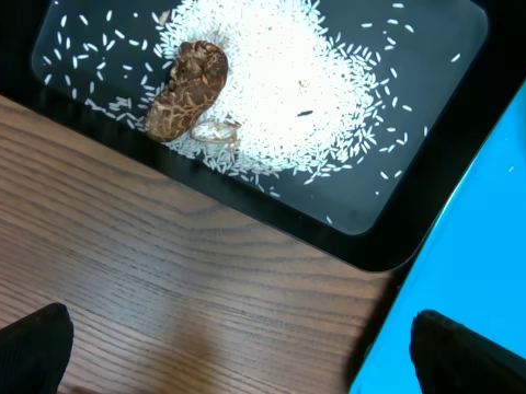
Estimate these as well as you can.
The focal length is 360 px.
Is the gripper pointing at the rice at column 297, row 88 tightly enough, meaning within 39mm?
A) No B) Yes
Answer:
A)
Is the gripper pointing at the black tray at column 253, row 213 tightly enough, meaning within 20mm?
A) No B) Yes
Answer:
A)
Is the gripper pointing at the brown scrap at column 189, row 88 tightly enough, meaning within 30mm?
A) Yes B) No
Answer:
B)
